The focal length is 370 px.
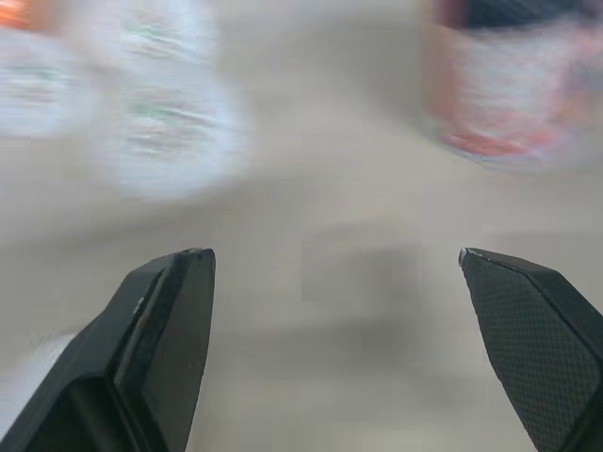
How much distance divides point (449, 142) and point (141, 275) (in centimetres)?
12.5

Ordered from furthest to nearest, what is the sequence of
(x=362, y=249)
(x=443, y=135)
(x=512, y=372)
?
(x=443, y=135), (x=362, y=249), (x=512, y=372)

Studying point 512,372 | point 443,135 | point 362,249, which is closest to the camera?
point 512,372

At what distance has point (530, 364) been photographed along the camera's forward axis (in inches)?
2.82

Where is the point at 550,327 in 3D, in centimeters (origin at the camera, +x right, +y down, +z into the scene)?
(4.4, 1.8, 6.5)

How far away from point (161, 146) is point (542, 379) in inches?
7.01

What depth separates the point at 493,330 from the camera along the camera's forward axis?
0.087 m

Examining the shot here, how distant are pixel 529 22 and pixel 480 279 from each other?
0.252 feet

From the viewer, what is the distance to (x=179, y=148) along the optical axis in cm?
18.0

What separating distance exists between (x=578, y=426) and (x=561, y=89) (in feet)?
0.344

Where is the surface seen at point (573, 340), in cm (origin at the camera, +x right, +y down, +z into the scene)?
(4.4, 1.9, 6.0)

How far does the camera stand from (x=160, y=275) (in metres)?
0.072

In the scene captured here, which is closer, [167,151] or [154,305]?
[154,305]

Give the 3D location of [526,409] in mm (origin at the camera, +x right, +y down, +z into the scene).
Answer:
(45, 37, 74)

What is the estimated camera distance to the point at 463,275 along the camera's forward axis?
0.313 feet

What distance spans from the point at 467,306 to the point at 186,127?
0.514ft

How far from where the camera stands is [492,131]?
13.9 cm

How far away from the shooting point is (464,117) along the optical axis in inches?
5.70

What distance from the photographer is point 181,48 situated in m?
0.239

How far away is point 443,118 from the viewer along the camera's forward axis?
15.1cm

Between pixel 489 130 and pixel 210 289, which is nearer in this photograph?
pixel 210 289

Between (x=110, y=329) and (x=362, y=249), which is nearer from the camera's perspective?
(x=110, y=329)

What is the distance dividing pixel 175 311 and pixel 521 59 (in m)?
0.123
